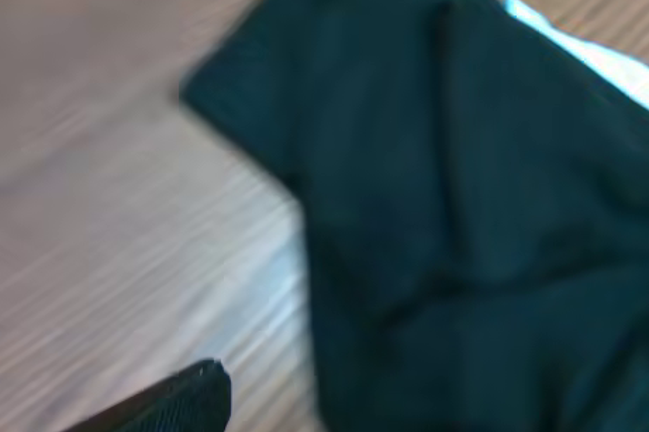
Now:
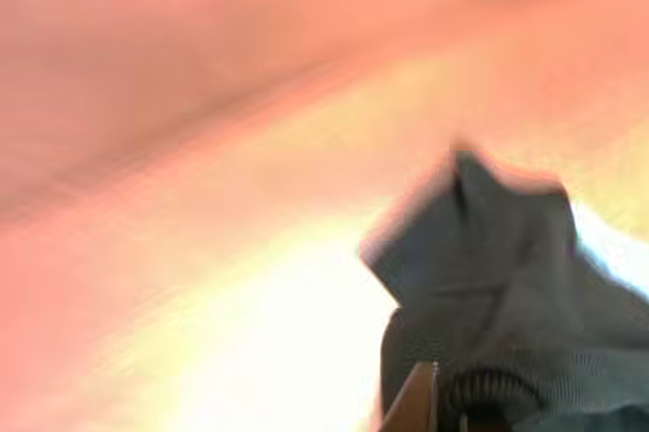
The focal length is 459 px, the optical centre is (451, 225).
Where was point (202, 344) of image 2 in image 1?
out of view
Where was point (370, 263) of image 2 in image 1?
[188, 105]
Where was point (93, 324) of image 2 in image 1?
out of view
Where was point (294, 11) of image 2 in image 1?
out of view
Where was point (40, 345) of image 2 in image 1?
out of view
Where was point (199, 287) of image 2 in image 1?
out of view
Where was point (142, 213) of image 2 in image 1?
out of view
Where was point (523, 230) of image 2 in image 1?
[427, 31]
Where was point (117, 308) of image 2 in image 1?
out of view
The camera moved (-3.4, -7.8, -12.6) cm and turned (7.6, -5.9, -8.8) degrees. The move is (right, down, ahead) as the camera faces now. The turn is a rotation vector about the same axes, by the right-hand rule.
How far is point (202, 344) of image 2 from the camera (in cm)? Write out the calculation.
Match in image 1: out of view, so can't triangulate
Estimated depth ≈ 33.5 cm
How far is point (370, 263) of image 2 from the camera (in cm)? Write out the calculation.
Match in image 1: (188, 105)
Lens distortion: small
Without the rotation = (188, 105) rotated by (-7.6, 5.9, 8.8) degrees = (269, 140)
Disparity in y = 140 - 263 = -123 px
Pixels from centre = 140 - 225 = -85 px
Depth = (focal length · move down - pixels from centre · move ahead) / disparity = (459 · (-7.8) - (-85) · (-12.6)) / (-123) = (-3580.2 - 1071) / (-123) = -4651.2 / (-123) = 37.8 cm
